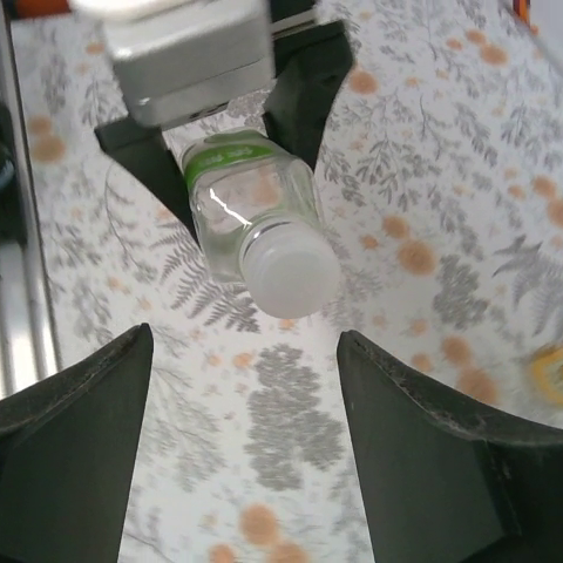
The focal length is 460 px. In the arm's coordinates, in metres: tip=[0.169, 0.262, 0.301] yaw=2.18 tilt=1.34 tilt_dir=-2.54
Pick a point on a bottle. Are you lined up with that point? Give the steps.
Bottle: at (245, 194)
Going straight down, the gripper lands at: (233, 448)
Error right in the picture ≈ -0.001 m
Error up in the picture ≈ 0.064 m
Picture right, in the arm's axes = (cos(yaw), sin(yaw)) = (cos(2.18), sin(2.18)) = (-0.572, 0.820)
Picture up, in the arm's axes = (-sin(yaw), cos(yaw)) = (-0.820, -0.572)
Move = error right × picture right + error up × picture up = -0.001 × (-0.572, 0.820) + 0.064 × (-0.820, -0.572) = (-0.052, -0.037) m
Target = tip + move = (0.169, 0.262) + (-0.052, -0.037) = (0.117, 0.225) m
Length of the move = √((-0.052)² + (-0.037)²) = 0.064 m
Lined up (within 0.02 m)? 0.064 ≥ 0.02, so no
